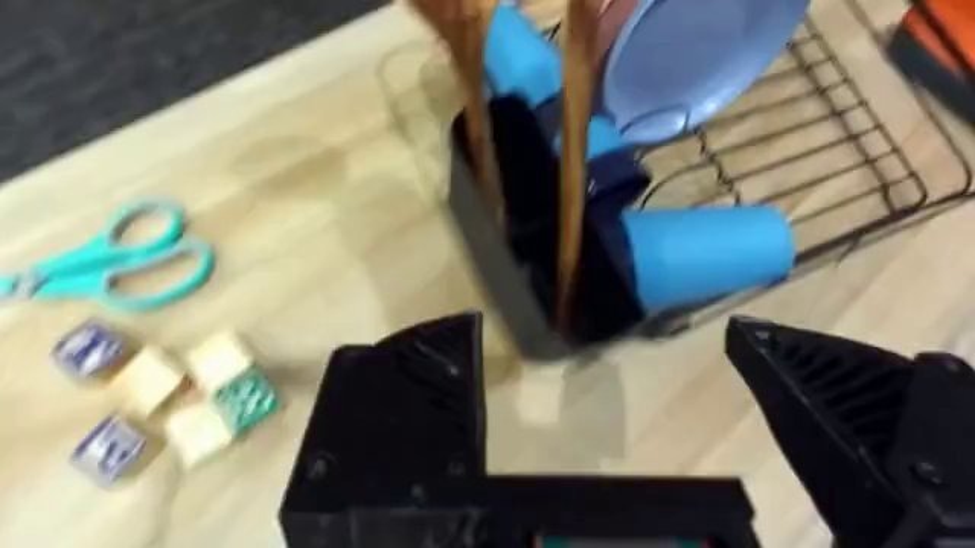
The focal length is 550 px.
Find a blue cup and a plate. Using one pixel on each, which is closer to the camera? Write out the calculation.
Blue cup: pixel (709, 250), depth: about 34.3 cm
Plate: pixel (693, 61), depth: about 43.4 cm
Comparison: 34.3 < 43.4
Closer: blue cup
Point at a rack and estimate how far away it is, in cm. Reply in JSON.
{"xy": [792, 137], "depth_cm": 51.5}
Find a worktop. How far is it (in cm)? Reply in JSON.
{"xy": [305, 198], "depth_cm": 41.3}
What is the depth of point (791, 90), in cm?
53.4
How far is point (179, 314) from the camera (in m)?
0.373
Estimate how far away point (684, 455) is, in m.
0.405
